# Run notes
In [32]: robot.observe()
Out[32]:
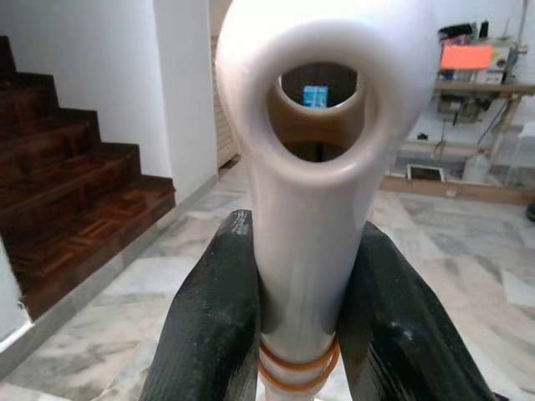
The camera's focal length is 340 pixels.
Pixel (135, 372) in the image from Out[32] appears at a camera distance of 37 in.
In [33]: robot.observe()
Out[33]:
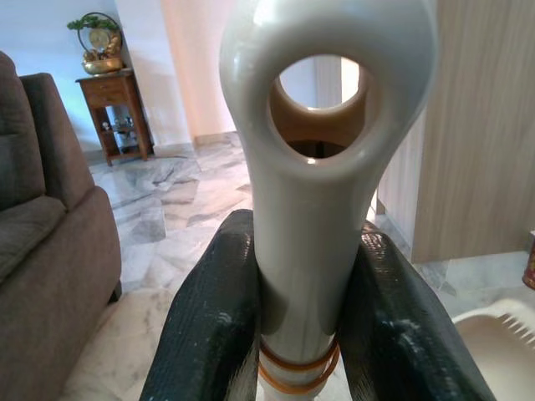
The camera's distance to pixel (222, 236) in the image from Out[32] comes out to 4 in.
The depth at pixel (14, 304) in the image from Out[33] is 31 in.
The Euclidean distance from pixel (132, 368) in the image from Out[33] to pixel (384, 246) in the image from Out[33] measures 42 in.
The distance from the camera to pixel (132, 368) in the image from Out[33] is 37 in.
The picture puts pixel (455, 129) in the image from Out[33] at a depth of 40 in.
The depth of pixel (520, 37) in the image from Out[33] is 36 in.
